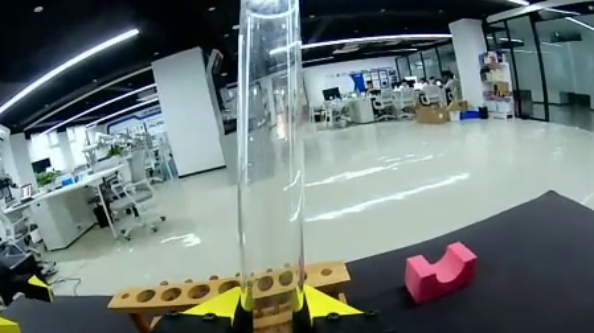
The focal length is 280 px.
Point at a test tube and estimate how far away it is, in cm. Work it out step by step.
Position in the image: (273, 111)
Edge pixels: (240, 227), (302, 227)
Size in the image = 302 - 240 = 62 px
Physical size ≈ 2.1 cm
Distance from the camera = focal length * physical size / size in the image = 280 * 2.1 / 62 = 9.5 cm
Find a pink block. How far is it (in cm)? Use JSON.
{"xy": [427, 282], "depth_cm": 25.4}
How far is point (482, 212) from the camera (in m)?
1.88
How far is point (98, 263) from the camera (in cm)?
226.8
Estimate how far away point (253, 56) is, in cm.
9.3
